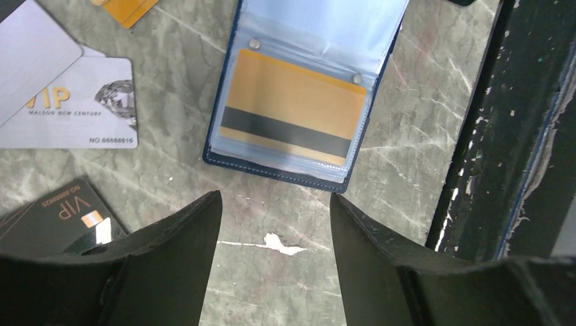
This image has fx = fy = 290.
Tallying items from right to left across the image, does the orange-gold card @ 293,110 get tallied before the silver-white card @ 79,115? Yes
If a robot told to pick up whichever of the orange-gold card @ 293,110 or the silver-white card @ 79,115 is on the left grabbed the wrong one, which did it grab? The orange-gold card
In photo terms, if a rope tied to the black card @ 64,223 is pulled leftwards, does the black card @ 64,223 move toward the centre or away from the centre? Away from the centre
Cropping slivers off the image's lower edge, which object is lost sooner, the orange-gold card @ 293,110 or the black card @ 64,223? The black card
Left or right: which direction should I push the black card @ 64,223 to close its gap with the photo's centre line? Right
